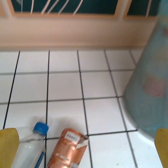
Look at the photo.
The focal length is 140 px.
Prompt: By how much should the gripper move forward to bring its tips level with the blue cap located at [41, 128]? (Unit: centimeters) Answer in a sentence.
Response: The forward distance from the fingertips along the tool axis to the blue cap located at [41, 128] is 15.5 cm.

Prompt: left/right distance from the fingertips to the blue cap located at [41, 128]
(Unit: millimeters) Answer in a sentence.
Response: The side offset from the fingertips to the blue cap located at [41, 128] works out to 96 mm to the left.

